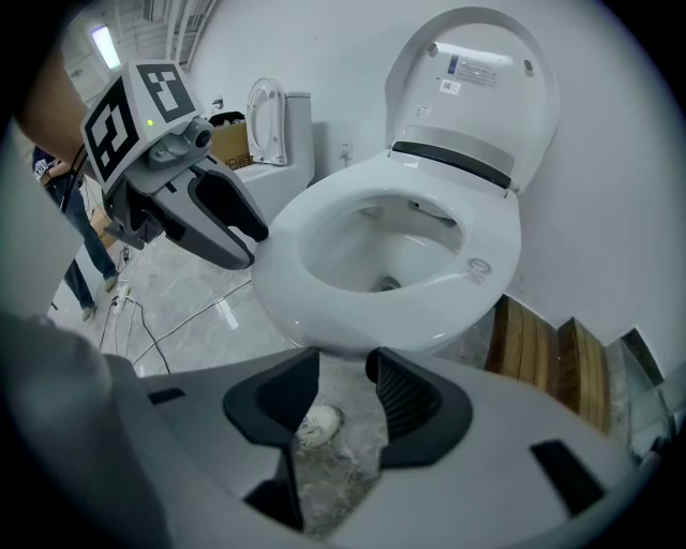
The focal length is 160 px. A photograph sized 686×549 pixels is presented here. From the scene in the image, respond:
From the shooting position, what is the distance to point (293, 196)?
763mm

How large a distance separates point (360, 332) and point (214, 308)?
2.451ft

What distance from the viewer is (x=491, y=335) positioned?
0.503 meters

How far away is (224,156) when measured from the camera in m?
0.686

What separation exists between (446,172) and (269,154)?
2.524 ft

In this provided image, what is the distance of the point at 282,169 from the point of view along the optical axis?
0.635 metres

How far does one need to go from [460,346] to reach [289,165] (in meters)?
1.040

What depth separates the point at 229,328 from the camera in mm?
522

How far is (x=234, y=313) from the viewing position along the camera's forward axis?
1.867 feet

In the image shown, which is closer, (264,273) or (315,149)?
(264,273)

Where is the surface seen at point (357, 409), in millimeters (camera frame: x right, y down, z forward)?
(31, 411, 390)

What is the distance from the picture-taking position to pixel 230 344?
1.572ft

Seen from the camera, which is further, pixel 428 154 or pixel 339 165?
pixel 339 165

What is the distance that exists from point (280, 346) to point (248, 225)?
47.0cm

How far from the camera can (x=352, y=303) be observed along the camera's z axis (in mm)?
137

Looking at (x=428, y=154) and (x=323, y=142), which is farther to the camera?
(x=323, y=142)

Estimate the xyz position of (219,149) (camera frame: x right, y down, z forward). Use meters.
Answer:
(-0.720, -0.680, 0.641)

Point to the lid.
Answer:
(478, 87)
